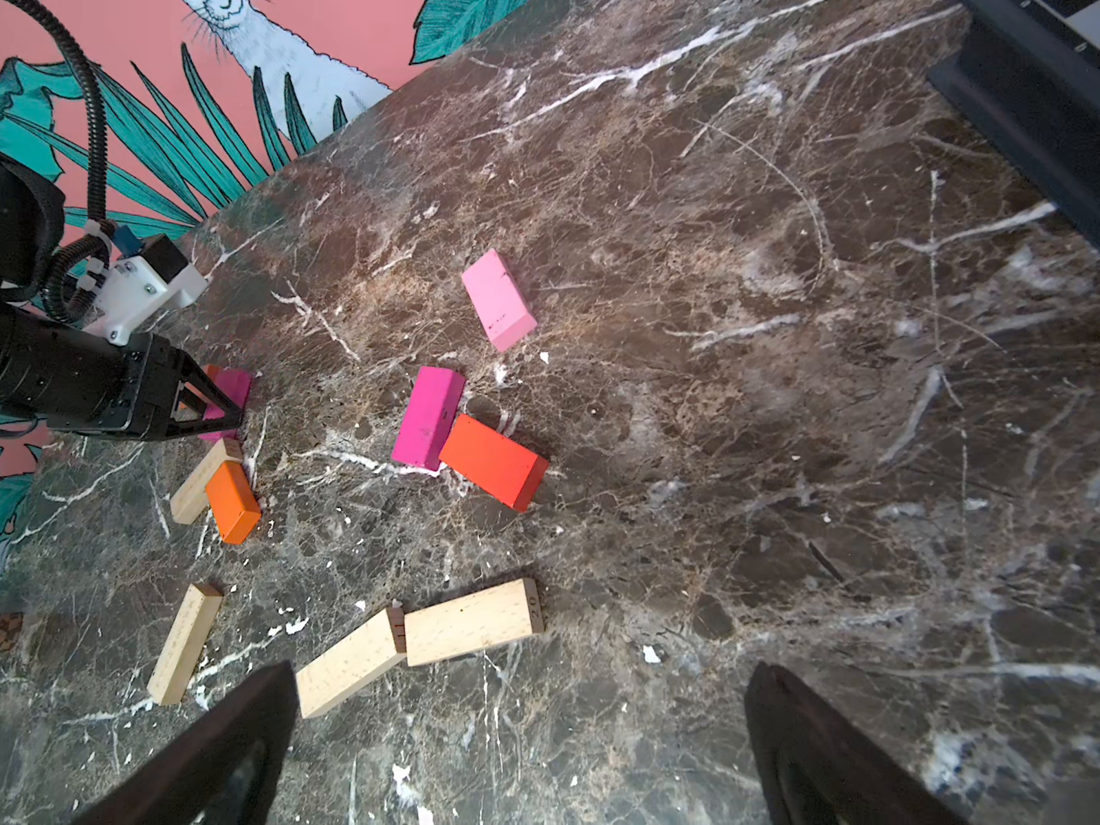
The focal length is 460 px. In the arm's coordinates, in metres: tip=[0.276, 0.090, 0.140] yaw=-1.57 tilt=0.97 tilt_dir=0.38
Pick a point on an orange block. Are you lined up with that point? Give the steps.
Orange block: pixel (492, 459)
Where the gripper would land if lowered straight down: (661, 663)
Gap right in the picture ~ -0.077 m
Gap up in the picture ~ 0.094 m
Picture right, in the arm's axes = (cos(yaw), sin(yaw)) = (cos(-1.57), sin(-1.57)) = (0.001, -1.000)
Picture up, in the arm's axes = (-sin(yaw), cos(yaw)) = (1.000, 0.001)
Move = gap right * picture right + gap up * picture up = -0.077 * (0.001, -1.000) + 0.094 * (1.000, 0.001) = (0.094, 0.077) m
New position = tip + move = (0.276, 0.090) + (0.094, 0.077) = (0.370, 0.167) m
Length of the move = sqrt(0.094**2 + 0.077**2) = 0.122 m
Lined up (within 0.02 m)? 0.122 >= 0.02, so no
